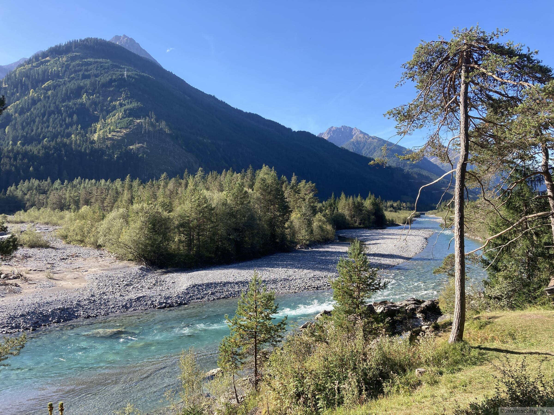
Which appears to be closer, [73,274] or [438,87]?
[438,87]

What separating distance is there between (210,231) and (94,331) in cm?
2629

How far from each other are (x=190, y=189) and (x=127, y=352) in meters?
42.6

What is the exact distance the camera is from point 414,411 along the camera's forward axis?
7.25 m

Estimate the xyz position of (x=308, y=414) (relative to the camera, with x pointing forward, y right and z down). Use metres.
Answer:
(8.73, 0.95, 6.32)

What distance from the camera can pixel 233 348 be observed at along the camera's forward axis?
13070 millimetres

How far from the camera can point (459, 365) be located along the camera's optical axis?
9.50m

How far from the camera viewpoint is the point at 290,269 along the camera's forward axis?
40.4 m

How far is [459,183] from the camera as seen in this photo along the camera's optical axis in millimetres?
10148

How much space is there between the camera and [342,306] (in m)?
15.6

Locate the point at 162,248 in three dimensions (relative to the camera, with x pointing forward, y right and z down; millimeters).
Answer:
(42250, -16869, 6009)

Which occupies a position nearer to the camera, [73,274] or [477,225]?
[477,225]

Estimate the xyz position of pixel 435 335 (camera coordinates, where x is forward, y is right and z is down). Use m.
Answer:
(14.44, 8.01, 6.44)

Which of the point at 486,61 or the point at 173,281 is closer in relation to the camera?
the point at 486,61

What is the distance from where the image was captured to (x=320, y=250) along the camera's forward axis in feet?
192

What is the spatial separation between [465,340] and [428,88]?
9.84m

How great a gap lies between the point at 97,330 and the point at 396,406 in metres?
21.8

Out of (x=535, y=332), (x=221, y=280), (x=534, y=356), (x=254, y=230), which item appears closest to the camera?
(x=534, y=356)

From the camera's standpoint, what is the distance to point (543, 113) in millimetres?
8531

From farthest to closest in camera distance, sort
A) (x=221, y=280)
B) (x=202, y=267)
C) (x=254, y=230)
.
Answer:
1. (x=254, y=230)
2. (x=202, y=267)
3. (x=221, y=280)

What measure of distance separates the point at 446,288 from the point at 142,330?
75.0ft

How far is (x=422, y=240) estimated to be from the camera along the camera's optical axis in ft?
230

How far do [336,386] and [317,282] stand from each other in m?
25.2
